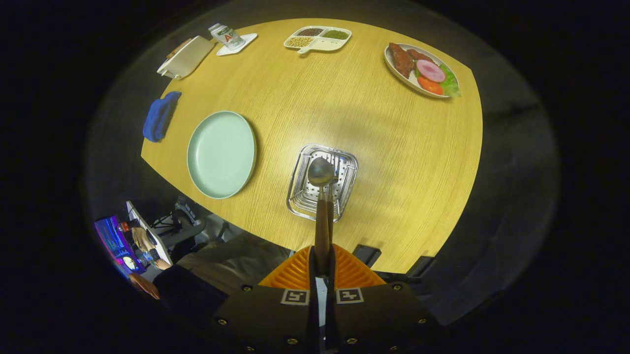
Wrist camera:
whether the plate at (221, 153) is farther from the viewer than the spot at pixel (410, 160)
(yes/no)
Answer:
yes
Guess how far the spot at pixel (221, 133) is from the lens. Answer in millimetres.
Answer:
It's roughly 309 mm from the lens.
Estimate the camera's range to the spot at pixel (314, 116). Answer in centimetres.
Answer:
28.5 cm or so.
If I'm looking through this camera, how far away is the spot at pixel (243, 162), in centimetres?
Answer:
Approximately 31.6 cm.
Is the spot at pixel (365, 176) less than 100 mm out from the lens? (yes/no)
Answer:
no
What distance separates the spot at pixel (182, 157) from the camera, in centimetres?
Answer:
Depth: 35.2 cm.
